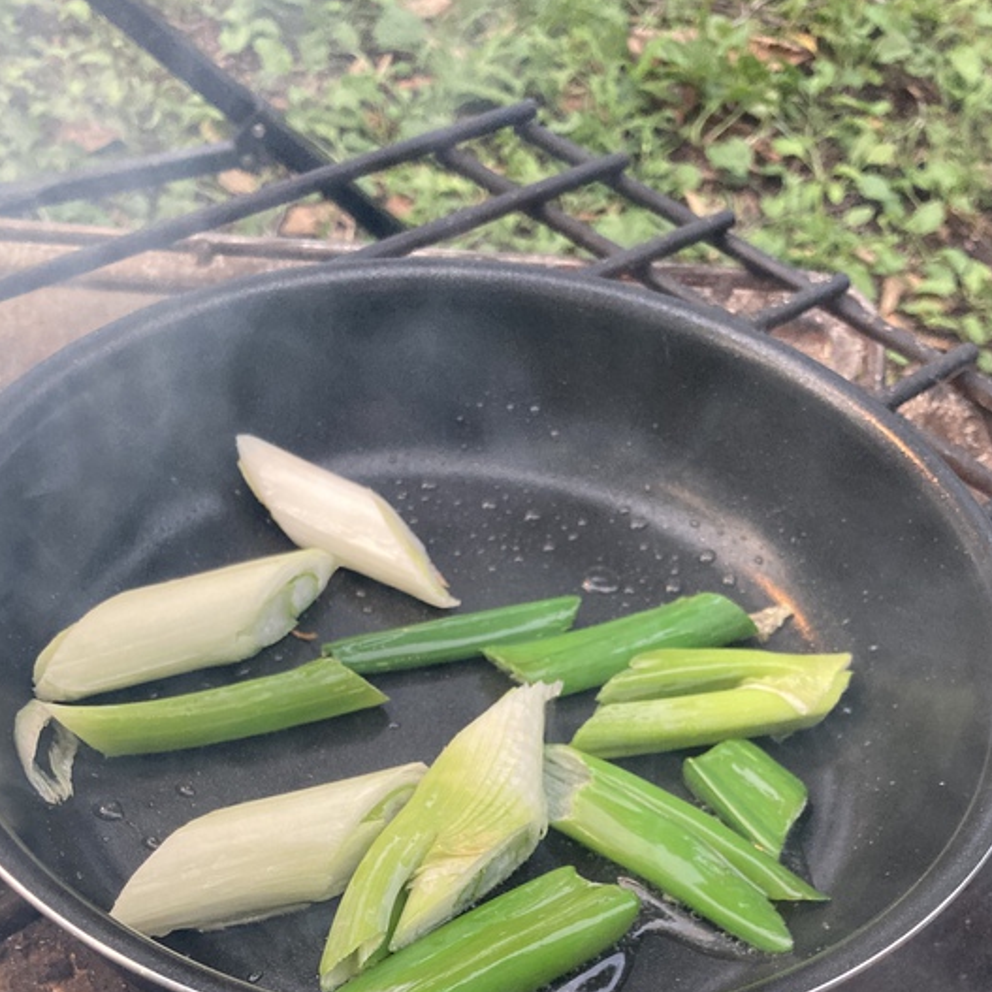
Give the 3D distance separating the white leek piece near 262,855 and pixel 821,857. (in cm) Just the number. 12.7
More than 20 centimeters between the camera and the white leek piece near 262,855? yep
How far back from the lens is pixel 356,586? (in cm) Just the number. 49.4
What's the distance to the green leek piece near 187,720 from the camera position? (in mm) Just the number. 440
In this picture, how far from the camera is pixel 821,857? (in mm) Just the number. 440
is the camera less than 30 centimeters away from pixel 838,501 nope
